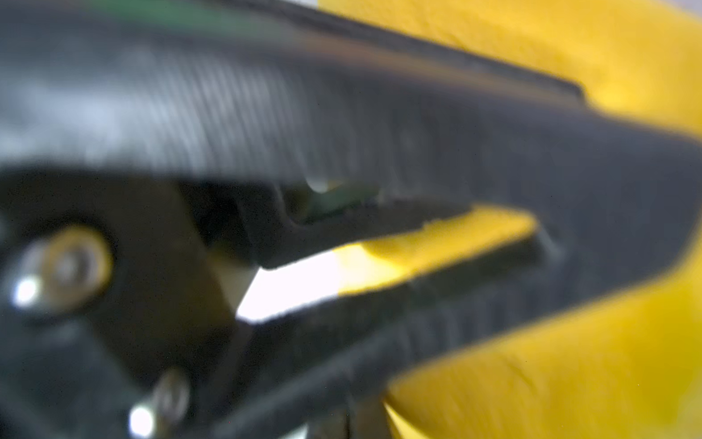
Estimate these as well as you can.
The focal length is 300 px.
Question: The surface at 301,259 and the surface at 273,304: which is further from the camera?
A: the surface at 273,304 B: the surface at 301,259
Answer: A

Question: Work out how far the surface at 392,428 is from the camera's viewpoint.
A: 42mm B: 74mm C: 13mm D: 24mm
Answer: B

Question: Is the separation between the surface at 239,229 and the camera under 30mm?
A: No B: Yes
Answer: A

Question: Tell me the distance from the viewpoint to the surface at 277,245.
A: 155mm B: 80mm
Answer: B

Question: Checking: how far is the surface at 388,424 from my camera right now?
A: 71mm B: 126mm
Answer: A

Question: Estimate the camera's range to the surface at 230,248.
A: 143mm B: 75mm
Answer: B

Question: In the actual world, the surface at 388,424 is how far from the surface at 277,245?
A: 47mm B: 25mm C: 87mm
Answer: A

